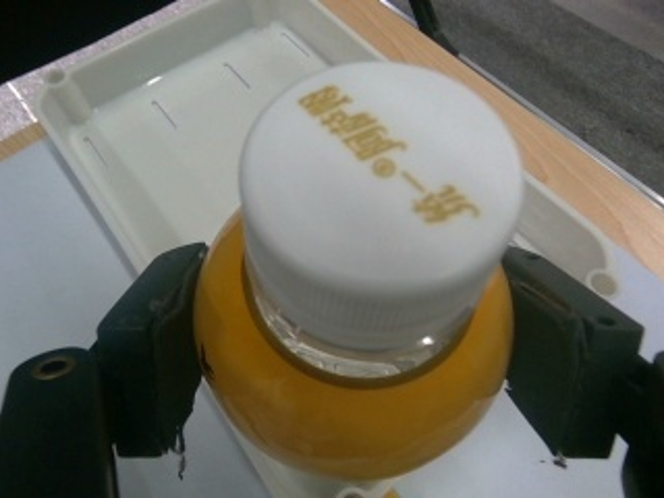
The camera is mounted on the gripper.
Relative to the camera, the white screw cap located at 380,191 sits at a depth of 2.1 inches.
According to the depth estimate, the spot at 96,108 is 12.5 inches from the camera.
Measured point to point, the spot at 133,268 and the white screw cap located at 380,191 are 9.9 inches apart.
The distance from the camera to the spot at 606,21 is 52.4 inches.
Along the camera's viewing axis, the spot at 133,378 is 2.6 inches out.
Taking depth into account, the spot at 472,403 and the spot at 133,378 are 2.2 inches apart.
